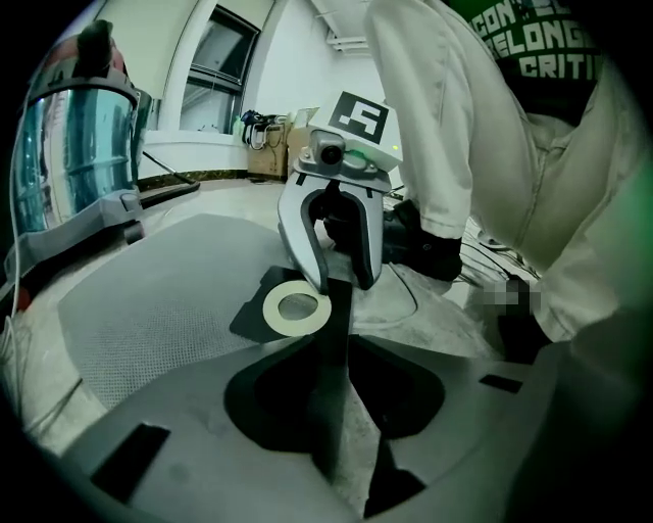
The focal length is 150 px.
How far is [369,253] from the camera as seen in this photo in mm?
133

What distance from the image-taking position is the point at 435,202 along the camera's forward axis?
0.588 ft

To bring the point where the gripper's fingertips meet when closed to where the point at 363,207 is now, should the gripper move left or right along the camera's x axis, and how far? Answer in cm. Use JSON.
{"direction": "right", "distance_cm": 2.5}

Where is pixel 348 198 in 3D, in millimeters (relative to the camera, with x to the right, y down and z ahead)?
(18, -60, 141)

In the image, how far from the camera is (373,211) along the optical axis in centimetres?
14.3

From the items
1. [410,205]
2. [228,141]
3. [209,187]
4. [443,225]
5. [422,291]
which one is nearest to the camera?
[443,225]

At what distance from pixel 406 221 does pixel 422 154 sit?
0.11 m

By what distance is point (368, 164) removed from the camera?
0.14m

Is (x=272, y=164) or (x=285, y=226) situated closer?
(x=285, y=226)

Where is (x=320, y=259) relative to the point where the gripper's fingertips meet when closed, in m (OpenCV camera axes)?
(-0.015, -0.054, 0.019)

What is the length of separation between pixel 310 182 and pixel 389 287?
0.560ft

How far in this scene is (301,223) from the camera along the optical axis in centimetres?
12.7

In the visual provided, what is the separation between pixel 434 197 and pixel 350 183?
127 millimetres

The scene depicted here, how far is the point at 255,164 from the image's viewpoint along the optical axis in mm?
1296

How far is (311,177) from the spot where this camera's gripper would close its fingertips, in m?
0.14

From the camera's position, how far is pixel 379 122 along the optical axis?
11.7 centimetres

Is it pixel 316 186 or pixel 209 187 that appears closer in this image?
pixel 316 186

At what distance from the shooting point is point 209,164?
3.394 feet

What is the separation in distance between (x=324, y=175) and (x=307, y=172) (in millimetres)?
17

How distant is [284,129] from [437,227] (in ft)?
4.84

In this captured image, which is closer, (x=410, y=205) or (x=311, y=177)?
(x=311, y=177)

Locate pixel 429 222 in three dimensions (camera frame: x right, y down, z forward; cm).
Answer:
(14.2, -5.5, 19.4)

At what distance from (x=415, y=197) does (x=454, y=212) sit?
0.07 metres

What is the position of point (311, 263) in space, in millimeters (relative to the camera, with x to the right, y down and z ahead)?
(-14, 2, 128)

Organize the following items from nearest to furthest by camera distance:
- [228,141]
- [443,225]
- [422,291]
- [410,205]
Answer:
[443,225] < [422,291] < [410,205] < [228,141]

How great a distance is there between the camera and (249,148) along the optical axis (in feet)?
4.13
